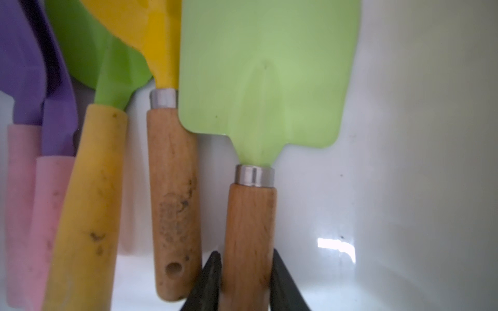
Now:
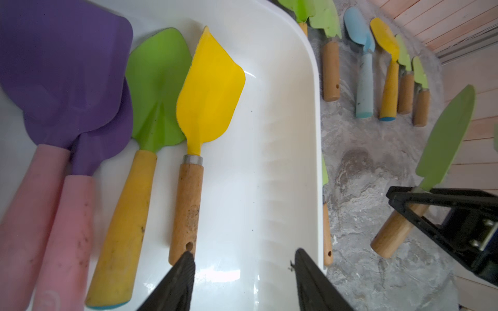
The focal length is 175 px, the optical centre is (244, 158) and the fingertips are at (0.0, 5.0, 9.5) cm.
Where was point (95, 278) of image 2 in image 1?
[44, 303]
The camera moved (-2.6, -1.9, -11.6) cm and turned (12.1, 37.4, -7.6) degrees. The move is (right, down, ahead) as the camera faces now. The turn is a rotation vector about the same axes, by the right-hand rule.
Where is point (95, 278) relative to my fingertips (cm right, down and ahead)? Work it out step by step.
Same point in image 1: (44, 303)
Lens distortion: small
Corrected for the turn = (44, 303) rotated by (-12.1, -37.4, 7.6) degrees = (3185, -1240)
Parallax in x = 3185 - 95 = 3090 px
Pixels from centre = 3185 - 244 = 2941 px
Depth = (focal length * move right - pixels from centre * move ahead) / parallax = (175 * (-2.6) - 2941 * (-11.6)) / 3090 = (-455 - (-34115.6)) / 3090 = 33660.6 / 3090 = 10.9 cm
Right of the camera ≈ -9.4 cm
Down from the camera ≈ 7.0 cm
Offset = (right, down, depth) - fingertips = (-9.4, 7.0, 10.9) - (0.0, 5.0, 9.5) = (-9.4, 2.0, 1.4) cm
Between the fingers? no
